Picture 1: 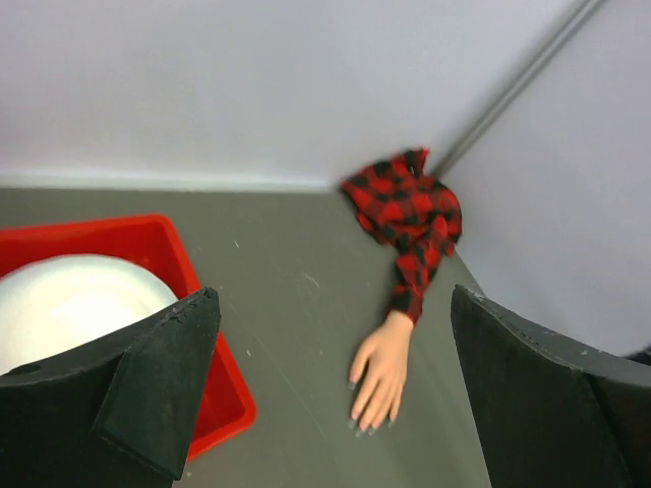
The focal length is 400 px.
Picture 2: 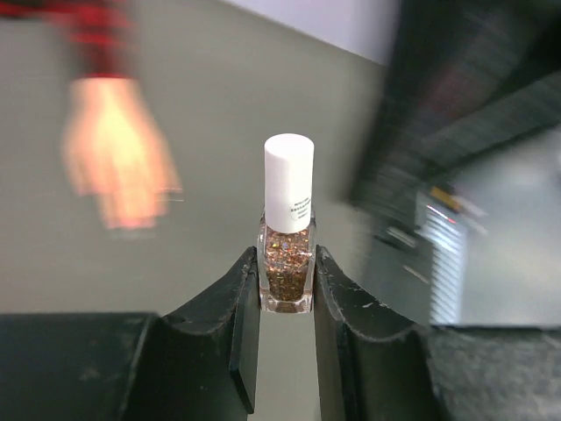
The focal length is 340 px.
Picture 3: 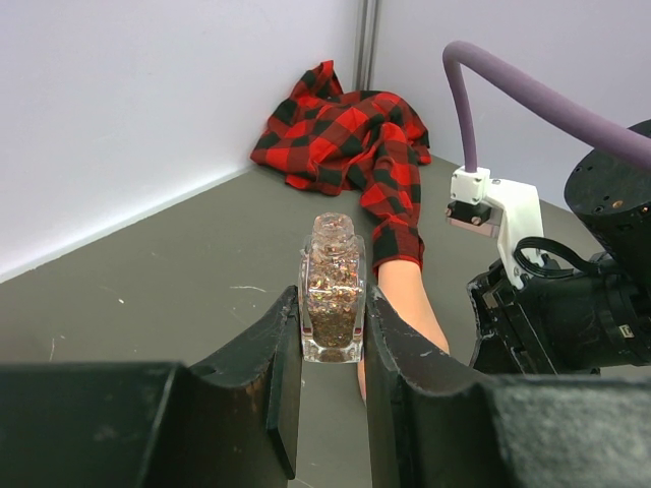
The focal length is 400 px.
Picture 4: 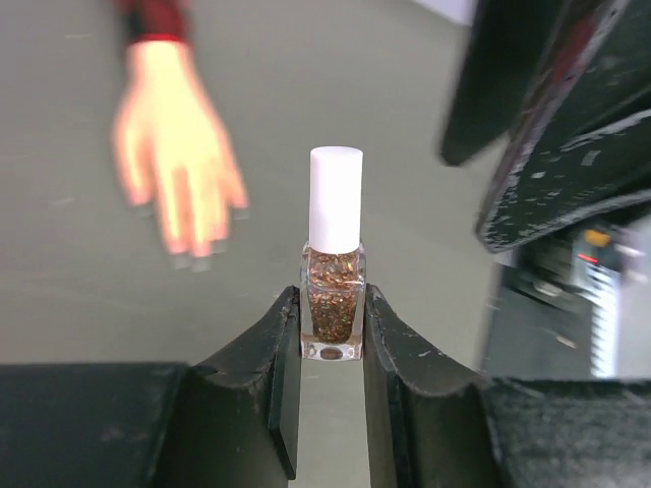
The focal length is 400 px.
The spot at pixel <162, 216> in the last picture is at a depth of 321 mm.
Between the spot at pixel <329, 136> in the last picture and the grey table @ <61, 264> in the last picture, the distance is 266 mm.
